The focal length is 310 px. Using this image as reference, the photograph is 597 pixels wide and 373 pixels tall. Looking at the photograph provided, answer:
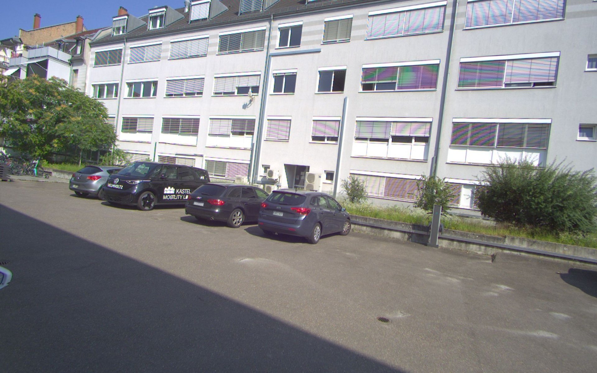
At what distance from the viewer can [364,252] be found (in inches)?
332

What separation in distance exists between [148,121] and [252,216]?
20488 mm

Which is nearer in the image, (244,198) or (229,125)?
(244,198)

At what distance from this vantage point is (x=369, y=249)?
30.0 ft

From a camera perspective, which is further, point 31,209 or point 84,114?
point 84,114

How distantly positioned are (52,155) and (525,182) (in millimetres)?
35672

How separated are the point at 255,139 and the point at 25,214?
14.8m

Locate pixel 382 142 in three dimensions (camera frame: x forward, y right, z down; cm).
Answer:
(1787, 484, -292)

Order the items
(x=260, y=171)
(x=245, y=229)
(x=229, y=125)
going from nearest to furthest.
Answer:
(x=245, y=229) → (x=260, y=171) → (x=229, y=125)

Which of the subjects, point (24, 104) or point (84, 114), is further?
point (84, 114)

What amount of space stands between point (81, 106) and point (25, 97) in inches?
135

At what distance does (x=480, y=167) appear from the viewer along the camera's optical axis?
15.5 metres

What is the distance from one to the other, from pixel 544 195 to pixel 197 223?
38.6ft

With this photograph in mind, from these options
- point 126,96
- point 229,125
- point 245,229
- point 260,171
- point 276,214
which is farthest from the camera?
point 126,96

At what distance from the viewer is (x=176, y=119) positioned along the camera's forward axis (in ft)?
82.7

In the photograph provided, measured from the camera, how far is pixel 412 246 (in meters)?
10.7

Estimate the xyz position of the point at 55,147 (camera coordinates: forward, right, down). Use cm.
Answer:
(2413, -1920, -362)

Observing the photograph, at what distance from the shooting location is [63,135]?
83.7 feet

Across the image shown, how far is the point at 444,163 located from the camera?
16266mm

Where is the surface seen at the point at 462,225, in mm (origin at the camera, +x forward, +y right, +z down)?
(11440, 6073, 1110)

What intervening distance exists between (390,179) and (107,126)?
75.4ft

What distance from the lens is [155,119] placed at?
26112 millimetres

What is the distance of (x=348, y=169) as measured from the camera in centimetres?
1856
